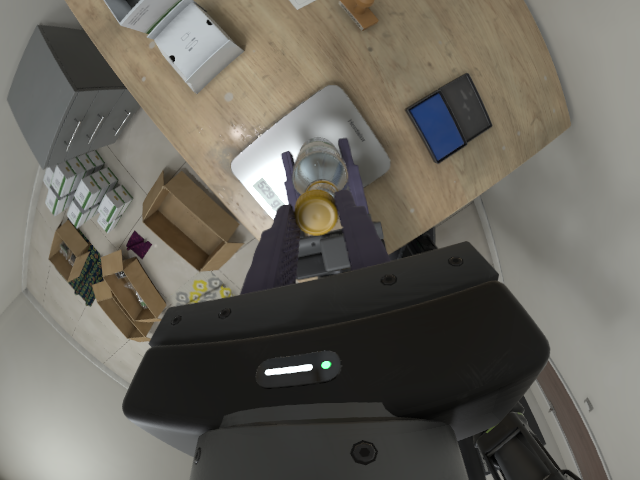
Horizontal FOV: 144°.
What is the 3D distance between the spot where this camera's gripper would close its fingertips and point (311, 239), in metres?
0.108

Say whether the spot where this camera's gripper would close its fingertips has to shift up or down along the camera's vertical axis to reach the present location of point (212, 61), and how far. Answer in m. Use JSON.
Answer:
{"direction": "up", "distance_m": 0.226}

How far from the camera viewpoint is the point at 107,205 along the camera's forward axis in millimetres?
1134

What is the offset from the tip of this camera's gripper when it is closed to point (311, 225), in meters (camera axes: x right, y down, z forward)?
(-0.004, 0.010, -0.007)

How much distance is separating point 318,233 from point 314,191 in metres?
0.030

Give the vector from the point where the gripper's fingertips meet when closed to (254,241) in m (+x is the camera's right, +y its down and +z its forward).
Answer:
(-0.386, 0.029, 1.291)

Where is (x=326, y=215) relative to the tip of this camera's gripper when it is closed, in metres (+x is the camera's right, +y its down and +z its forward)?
(0.007, 0.003, -0.010)

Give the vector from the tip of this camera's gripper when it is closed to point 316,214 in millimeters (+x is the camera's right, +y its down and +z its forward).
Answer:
(0, 3, -11)

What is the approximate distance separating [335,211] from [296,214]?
1.05 inches

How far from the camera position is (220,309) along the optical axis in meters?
0.076

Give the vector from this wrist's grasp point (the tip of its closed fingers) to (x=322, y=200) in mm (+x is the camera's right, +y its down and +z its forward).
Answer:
(4, -6, -16)

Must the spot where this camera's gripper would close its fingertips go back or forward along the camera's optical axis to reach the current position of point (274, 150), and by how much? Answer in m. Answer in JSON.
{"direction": "forward", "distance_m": 0.191}

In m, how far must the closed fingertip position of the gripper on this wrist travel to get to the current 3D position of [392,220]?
0.307

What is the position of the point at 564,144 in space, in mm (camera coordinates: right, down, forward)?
(643, -251, 414)

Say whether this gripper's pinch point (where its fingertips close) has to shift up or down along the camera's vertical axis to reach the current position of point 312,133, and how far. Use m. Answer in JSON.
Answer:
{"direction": "up", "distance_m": 0.142}

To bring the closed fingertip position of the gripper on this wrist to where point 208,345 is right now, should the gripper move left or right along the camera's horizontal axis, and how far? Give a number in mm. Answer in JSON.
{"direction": "left", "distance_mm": 29}

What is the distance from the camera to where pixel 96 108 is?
68.5cm

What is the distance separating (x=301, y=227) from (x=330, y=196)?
30mm

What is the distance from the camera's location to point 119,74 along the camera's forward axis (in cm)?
29.6

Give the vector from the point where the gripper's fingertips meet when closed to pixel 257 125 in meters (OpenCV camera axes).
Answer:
(-0.098, -0.163, 0.187)
